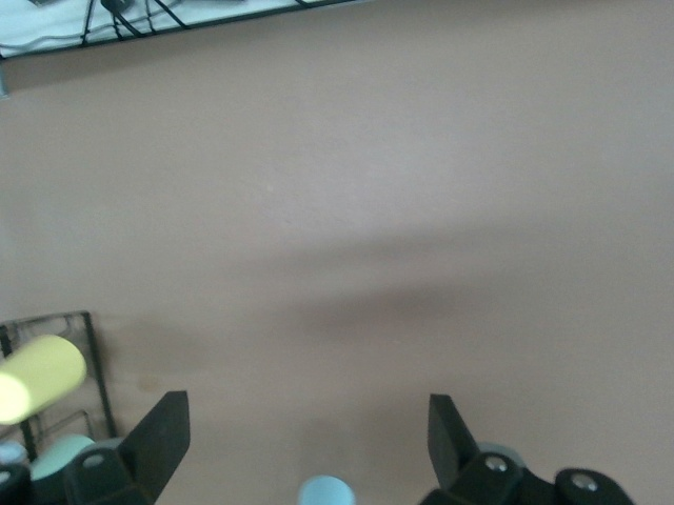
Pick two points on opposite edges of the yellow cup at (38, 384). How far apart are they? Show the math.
Actual size: about 7.1 cm
Edge pixels: (17, 350), (51, 404)
Size in the image = sqrt((51 - 17)^2 + (404 - 350)^2) = 64 px
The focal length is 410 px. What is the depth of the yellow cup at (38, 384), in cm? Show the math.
Distance from the camera = focal length * actual size / size in the image = 410 * 7.1 / 64 = 45.5 cm
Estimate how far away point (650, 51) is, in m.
0.475
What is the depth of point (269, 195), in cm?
52.8
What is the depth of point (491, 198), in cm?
50.9
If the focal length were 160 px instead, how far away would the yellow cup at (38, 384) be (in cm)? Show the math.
Distance from the camera = focal length * actual size / size in the image = 160 * 7.1 / 64 = 17.8 cm
